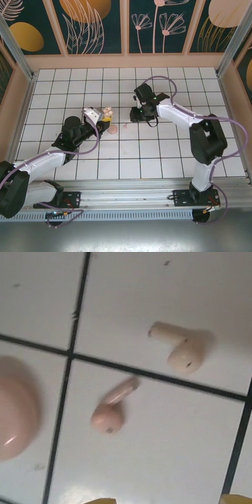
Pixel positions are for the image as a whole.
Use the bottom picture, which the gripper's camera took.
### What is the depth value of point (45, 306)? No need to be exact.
Estimated at 20 centimeters.

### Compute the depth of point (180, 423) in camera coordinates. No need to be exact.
About 17 centimeters.

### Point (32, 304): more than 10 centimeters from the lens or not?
Yes

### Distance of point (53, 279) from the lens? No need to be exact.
It's roughly 19 centimeters from the lens.

